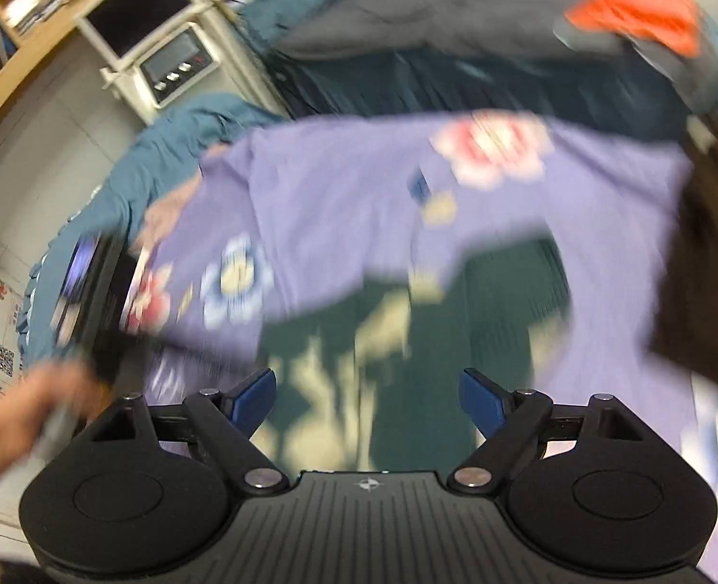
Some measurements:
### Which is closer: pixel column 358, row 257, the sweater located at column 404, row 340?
the sweater located at column 404, row 340

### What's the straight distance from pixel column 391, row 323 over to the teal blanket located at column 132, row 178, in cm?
73.0 cm

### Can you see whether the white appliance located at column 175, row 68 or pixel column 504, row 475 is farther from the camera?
the white appliance located at column 175, row 68

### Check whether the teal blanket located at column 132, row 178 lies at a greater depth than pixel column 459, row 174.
yep

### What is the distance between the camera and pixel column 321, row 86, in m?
1.192 m

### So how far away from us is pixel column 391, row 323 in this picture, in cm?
32.0 cm

